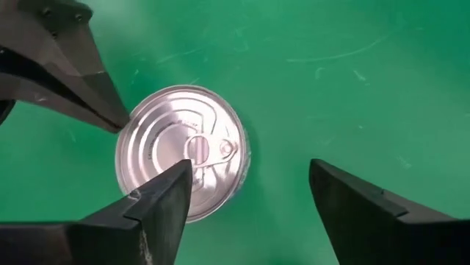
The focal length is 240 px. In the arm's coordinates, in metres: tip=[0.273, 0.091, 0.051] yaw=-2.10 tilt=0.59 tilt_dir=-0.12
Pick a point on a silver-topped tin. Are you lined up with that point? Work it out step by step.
Silver-topped tin: pixel (183, 126)
Where the gripper would land: (271, 172)
Gap right in the picture: about -0.051 m
Gap up in the picture: about 0.028 m
Picture right, in the arm's axes = (cos(yaw), sin(yaw)) = (cos(-2.10), sin(-2.10)) = (-0.505, -0.863)
Picture up, in the arm's axes = (-sin(yaw), cos(yaw)) = (0.863, -0.505)
Move = gap right * picture right + gap up * picture up = -0.051 * (-0.505, -0.863) + 0.028 * (0.863, -0.505) = (0.050, 0.030) m
Goal = tip + move = (0.273, 0.091) + (0.050, 0.030) = (0.323, 0.121) m
Length of the move = sqrt(0.050^2 + 0.030^2) = 0.058 m
Lined up (within 0.02 m)? 0.058 >= 0.02, so no
